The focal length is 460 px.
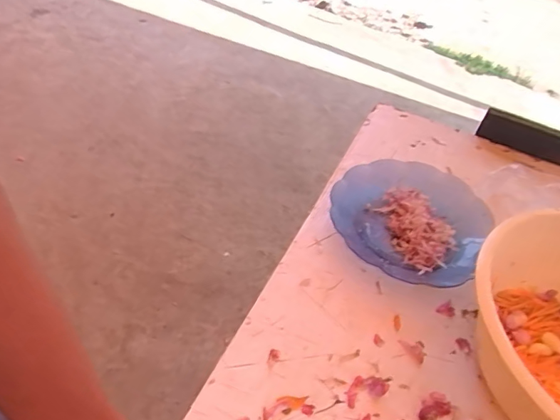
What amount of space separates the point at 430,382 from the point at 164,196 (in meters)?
1.302

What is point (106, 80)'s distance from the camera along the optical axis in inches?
79.02

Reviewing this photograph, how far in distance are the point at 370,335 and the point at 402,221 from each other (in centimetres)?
15.0

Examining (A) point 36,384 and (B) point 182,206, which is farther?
(B) point 182,206

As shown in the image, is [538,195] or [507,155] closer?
[538,195]

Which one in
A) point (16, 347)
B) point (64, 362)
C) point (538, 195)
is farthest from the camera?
point (538, 195)

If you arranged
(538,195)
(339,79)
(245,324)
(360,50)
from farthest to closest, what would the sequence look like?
(360,50) > (339,79) > (538,195) > (245,324)

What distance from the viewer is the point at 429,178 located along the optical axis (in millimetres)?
568

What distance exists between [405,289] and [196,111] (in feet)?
5.513

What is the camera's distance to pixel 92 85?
6.551ft

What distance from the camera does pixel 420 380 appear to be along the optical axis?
416 millimetres

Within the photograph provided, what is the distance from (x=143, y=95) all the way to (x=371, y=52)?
142.5 centimetres

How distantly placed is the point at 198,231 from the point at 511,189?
1081 mm

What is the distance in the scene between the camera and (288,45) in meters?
2.618

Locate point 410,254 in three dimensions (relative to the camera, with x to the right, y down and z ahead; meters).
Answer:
(0.142, 0.049, 0.505)

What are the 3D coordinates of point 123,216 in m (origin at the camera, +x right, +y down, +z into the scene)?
(-0.506, 0.020, 1.500)

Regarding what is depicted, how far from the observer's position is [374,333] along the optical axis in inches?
17.44

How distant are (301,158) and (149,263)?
2.418 feet

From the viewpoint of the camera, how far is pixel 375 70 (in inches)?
97.04

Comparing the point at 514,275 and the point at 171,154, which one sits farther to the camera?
the point at 171,154

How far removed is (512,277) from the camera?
47.1 cm

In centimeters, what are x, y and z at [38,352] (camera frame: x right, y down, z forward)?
(-12.6, 7.4, 24.1)

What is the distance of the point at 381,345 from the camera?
43.6cm
